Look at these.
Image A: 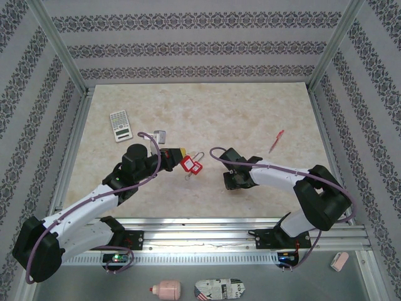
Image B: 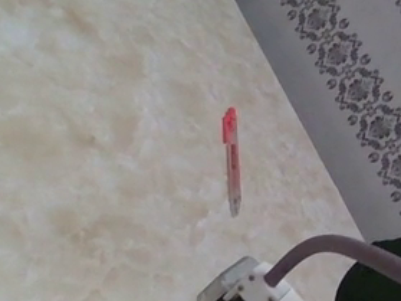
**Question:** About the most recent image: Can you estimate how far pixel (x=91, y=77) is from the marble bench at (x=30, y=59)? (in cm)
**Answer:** 5.7

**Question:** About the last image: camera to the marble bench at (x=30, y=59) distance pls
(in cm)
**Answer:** 43.9

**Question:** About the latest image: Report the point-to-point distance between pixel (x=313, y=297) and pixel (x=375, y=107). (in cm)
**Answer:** 31.6

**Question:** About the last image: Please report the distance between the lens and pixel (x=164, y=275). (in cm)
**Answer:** 41.3

